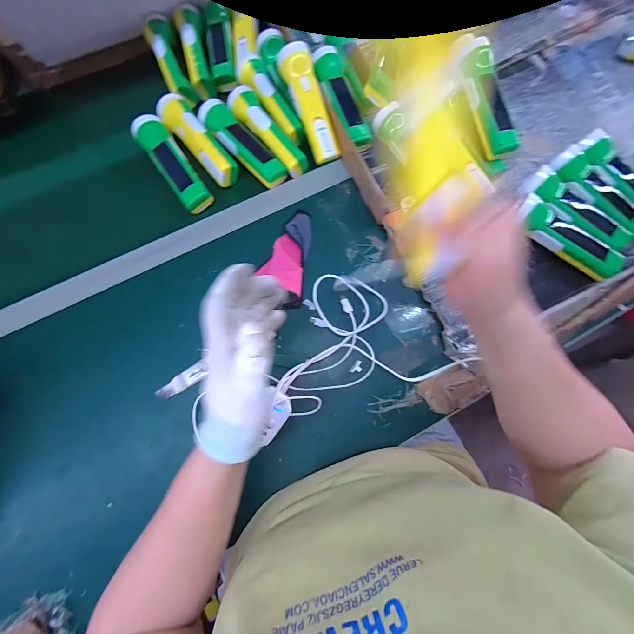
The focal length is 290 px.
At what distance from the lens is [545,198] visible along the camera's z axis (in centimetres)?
42.1

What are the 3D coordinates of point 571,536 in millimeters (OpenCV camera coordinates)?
(165, 142, 187)

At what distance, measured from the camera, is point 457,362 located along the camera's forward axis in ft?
1.304

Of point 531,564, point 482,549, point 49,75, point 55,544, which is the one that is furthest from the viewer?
point 49,75

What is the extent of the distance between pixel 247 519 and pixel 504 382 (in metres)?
0.341

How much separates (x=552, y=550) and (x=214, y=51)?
786mm

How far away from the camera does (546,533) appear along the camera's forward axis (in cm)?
19.2

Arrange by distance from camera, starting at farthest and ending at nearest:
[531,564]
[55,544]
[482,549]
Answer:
[55,544] > [482,549] > [531,564]

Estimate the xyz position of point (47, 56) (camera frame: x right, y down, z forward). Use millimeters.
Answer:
(-479, -463, 512)

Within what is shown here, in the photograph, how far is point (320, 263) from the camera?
45.6 centimetres

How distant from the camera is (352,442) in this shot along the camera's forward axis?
1.280 feet

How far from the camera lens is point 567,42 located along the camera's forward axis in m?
0.543

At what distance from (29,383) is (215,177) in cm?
40.5

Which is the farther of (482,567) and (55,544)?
(55,544)

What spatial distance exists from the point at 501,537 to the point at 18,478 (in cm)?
56.7

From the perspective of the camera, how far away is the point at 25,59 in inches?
19.84

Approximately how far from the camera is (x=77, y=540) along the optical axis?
0.371 meters

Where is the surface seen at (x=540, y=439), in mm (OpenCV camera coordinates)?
(219, 119, 281)

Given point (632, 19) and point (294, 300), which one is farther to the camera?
point (632, 19)

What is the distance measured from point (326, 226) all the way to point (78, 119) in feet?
1.815

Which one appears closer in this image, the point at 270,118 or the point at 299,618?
the point at 299,618

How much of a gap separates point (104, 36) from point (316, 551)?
85.8 cm

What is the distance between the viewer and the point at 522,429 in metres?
0.294
